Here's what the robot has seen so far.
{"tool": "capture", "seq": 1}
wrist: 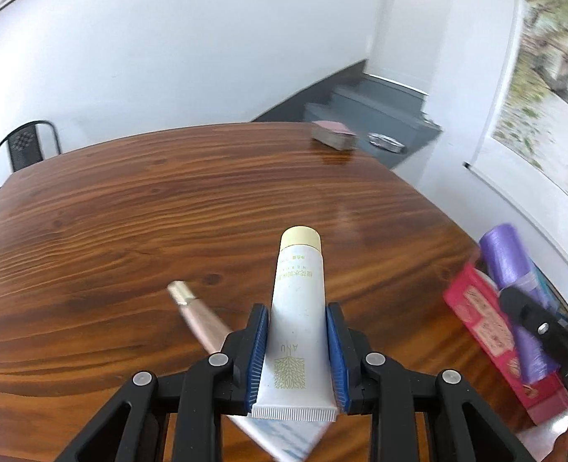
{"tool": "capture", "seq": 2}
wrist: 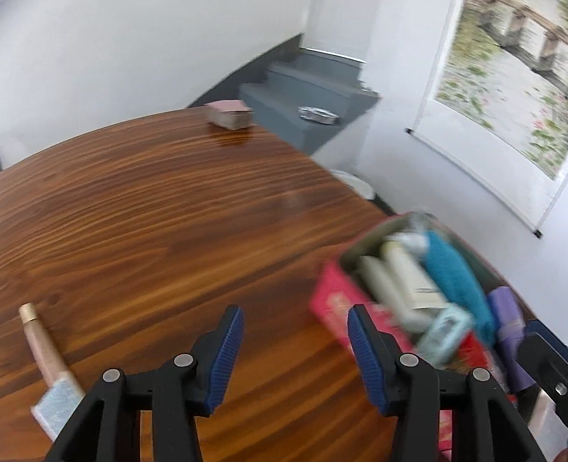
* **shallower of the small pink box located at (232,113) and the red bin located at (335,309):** The red bin.
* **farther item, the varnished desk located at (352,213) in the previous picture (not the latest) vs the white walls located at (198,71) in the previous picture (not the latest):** The white walls.
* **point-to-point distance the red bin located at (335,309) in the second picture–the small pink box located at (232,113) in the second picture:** 46.0 centimetres.
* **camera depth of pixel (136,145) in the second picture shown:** 43.1 centimetres.
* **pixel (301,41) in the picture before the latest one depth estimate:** 146.0 centimetres.
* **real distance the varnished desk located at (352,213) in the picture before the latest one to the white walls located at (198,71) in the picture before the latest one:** 159.1 centimetres.
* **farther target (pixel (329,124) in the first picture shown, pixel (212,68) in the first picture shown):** Pixel (212,68) in the first picture shown.
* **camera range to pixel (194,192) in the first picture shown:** 36.4 centimetres.
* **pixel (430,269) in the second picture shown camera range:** 21.6 centimetres.
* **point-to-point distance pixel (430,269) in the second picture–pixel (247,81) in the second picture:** 191.8 centimetres.
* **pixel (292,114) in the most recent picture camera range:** 125.0 centimetres.
